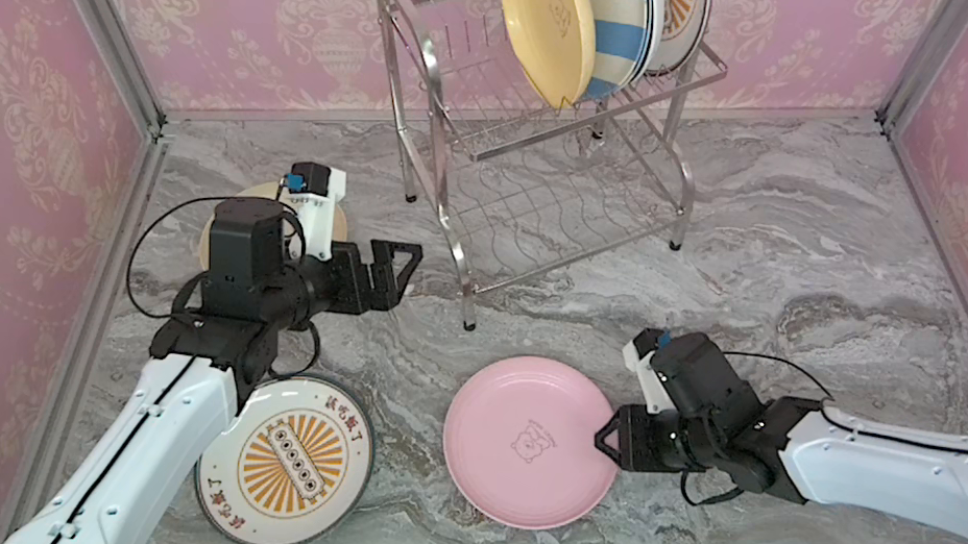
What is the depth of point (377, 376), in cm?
95.7
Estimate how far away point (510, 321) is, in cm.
100.4
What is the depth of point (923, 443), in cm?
53.9
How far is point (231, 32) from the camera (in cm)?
115.5
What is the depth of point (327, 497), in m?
0.855
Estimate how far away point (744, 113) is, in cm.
126.1
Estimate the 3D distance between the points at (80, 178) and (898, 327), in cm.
111.4
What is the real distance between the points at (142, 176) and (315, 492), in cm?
61.5
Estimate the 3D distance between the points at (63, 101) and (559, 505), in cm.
81.6
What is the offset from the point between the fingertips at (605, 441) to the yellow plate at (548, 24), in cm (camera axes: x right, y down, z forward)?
-6.8, -47.3, -2.9
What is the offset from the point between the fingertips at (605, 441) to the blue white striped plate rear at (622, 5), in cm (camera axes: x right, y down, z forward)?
0.1, -47.7, -9.9
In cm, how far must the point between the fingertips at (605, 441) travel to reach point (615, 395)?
6.9
